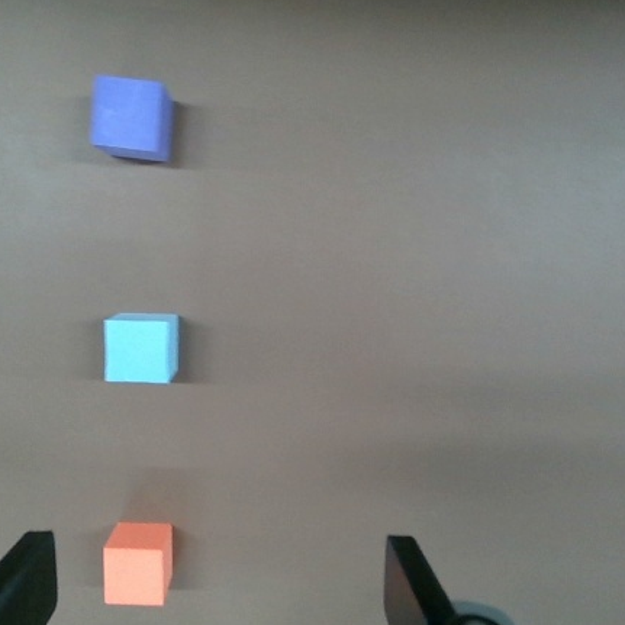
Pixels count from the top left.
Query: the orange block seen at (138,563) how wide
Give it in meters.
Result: 0.073 m
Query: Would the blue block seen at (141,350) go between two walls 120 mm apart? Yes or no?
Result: yes
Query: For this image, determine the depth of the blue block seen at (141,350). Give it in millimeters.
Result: 531 mm
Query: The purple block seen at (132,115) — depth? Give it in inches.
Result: 19.7 in
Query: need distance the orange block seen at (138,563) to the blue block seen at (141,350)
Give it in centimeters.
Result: 22.4 cm
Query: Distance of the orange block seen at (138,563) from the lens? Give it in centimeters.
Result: 57.4 cm
